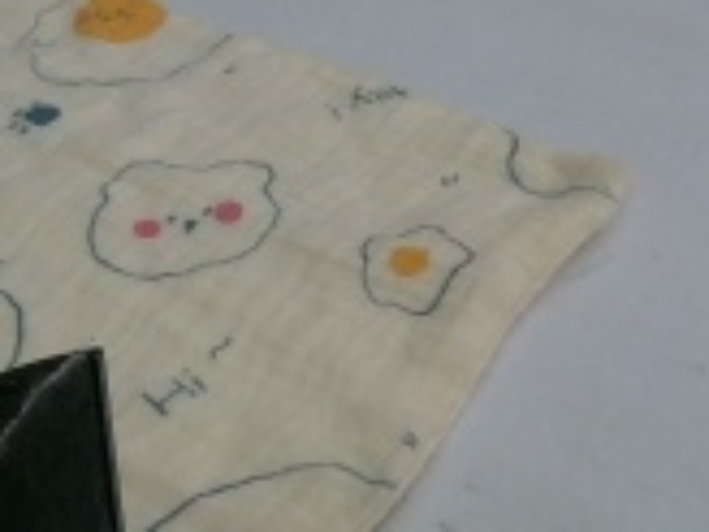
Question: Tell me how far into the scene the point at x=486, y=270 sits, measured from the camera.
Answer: 23.8 cm

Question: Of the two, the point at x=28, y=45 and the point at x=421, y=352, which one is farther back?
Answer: the point at x=28, y=45

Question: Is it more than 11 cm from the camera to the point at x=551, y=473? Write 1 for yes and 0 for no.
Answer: 1

